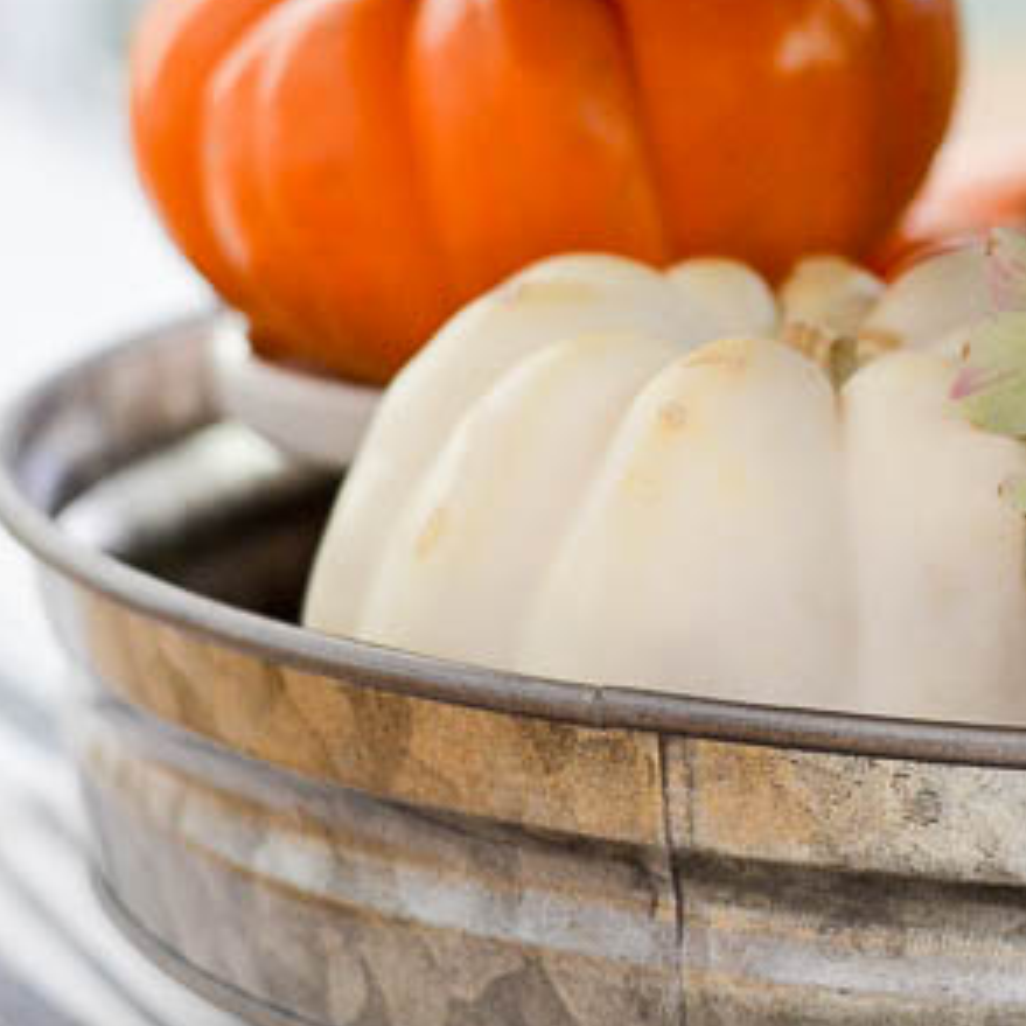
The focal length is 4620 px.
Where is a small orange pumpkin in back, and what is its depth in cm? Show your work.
Position in the image: (544, 85)
Opposite edges: (145, 169), (950, 8)
Span in the image = sqrt((950 - 145)**2 + (169 - 8)**2) = 821 px
Real span ~ 12.0 cm
Depth = focal length * real span / span in the image = 4620 * 12.0 / 821 = 67.5 cm
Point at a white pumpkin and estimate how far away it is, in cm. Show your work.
Position in the image: (705, 495)
Opposite edges: (362, 460), (1020, 530)
Span in the image = sqrt((1020 - 362)**2 + (530 - 460)**2) = 662 px
Real span ~ 8.5 cm
Depth = focal length * real span / span in the image = 4620 * 8.5 / 662 = 59.3 cm
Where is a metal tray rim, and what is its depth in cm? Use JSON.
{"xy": [576, 695], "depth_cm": 54.2}
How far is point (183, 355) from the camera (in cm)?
71.8
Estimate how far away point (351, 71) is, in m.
0.672
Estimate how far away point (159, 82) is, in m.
0.700
